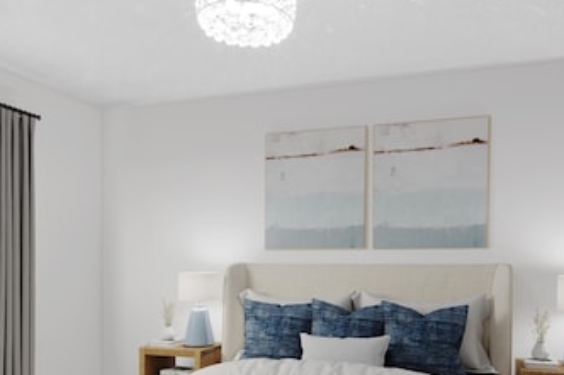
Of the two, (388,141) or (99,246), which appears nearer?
(388,141)

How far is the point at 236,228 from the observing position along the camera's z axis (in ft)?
13.7

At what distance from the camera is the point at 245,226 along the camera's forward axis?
416 centimetres

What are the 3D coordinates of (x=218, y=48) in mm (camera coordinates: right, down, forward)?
(-383, -842, 3393)

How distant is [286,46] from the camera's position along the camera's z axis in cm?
335

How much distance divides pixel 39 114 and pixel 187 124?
1.07 metres

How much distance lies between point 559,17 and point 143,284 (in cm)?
350

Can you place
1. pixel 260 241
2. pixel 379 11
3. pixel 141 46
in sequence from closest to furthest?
pixel 379 11, pixel 141 46, pixel 260 241

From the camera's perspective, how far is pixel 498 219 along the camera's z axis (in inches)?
137

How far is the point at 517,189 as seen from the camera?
3.47m

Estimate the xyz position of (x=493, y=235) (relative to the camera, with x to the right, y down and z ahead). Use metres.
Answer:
(1.40, 0.32, 3.48)

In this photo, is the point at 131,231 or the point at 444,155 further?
the point at 131,231

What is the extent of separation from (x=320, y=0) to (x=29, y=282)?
265cm

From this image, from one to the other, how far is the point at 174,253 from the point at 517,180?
2641 mm

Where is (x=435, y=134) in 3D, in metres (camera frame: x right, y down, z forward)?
(1.06, -0.35, 3.68)

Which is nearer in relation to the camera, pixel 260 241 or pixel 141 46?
pixel 141 46

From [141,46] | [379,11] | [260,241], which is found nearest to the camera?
[379,11]

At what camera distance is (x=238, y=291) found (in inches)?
155

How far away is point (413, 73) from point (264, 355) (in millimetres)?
2155

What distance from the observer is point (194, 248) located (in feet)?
14.1

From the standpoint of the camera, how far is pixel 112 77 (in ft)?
13.0

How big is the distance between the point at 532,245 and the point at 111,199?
3.32 meters

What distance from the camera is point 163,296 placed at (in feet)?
14.3
